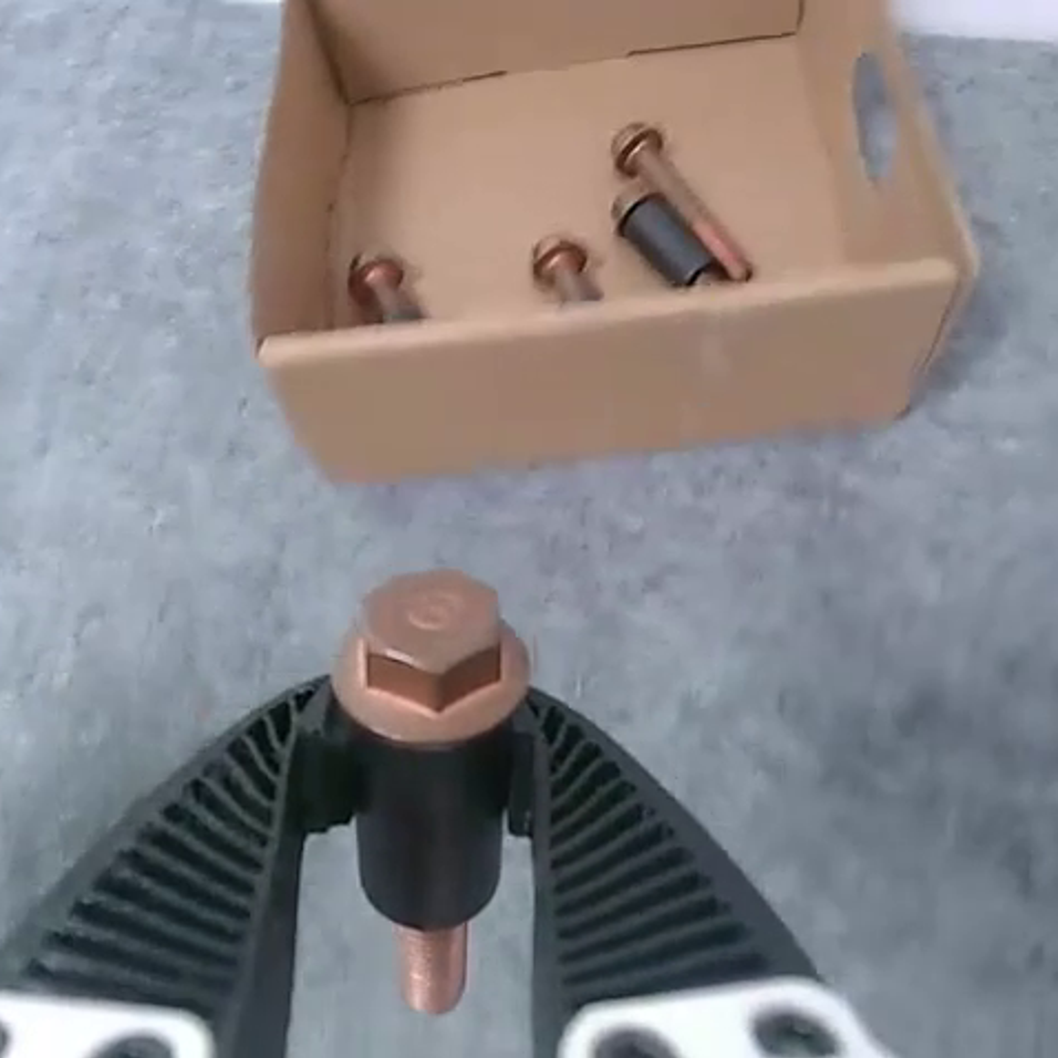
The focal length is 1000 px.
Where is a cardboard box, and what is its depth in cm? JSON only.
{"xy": [441, 131], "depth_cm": 39.6}
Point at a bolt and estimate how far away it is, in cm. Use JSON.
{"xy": [636, 149], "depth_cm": 35.7}
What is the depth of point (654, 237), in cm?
33.9
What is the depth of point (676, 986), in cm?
8.2
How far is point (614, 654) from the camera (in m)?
0.293
